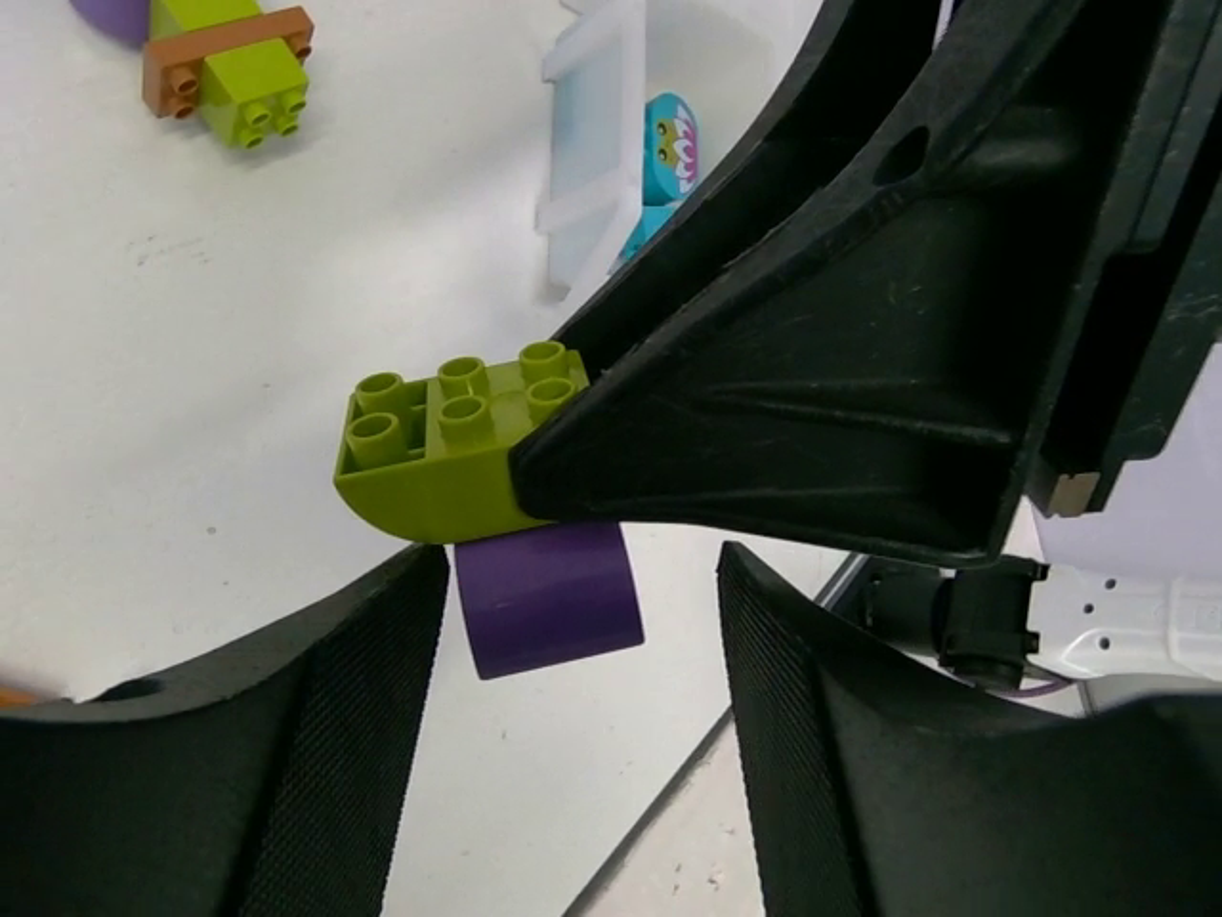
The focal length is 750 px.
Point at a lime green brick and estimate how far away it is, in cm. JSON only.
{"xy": [252, 86], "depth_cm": 26.9}
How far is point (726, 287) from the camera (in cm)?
11.1
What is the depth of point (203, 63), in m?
0.26
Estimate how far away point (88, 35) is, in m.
0.28
